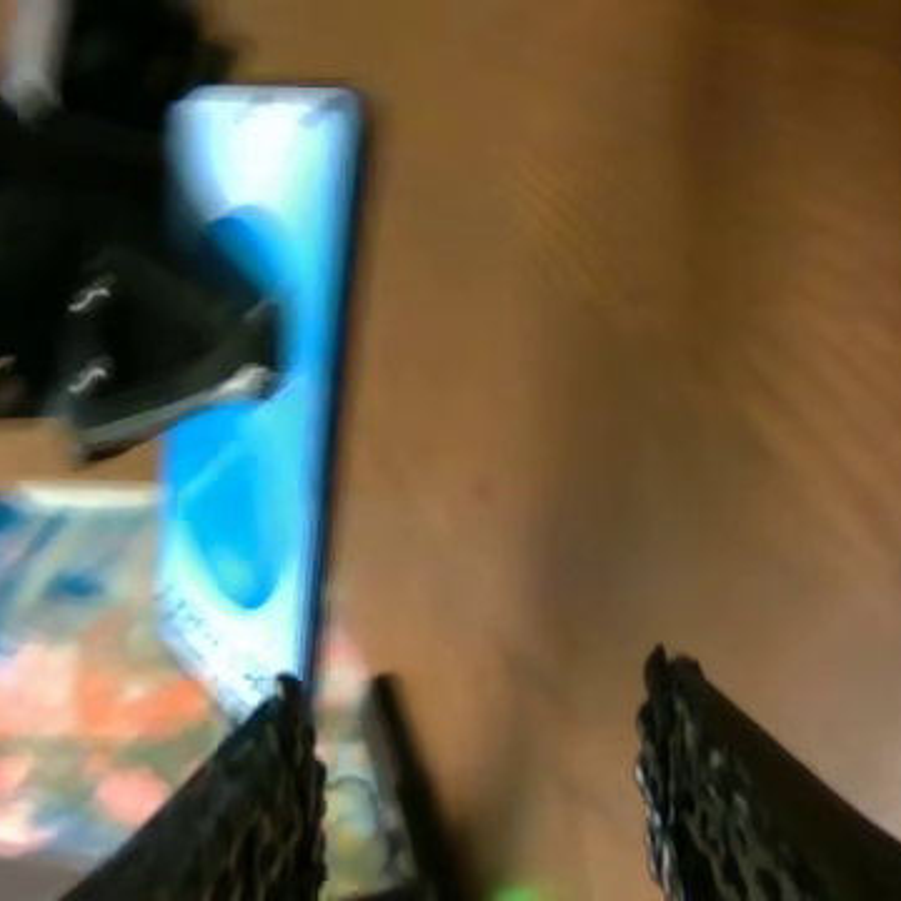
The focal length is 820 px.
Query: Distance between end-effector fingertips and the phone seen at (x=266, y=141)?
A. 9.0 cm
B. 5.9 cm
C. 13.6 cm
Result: C.
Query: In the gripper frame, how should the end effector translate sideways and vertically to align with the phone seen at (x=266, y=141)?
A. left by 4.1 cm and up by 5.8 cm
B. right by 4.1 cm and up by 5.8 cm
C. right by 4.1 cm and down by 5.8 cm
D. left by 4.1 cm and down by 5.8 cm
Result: A.
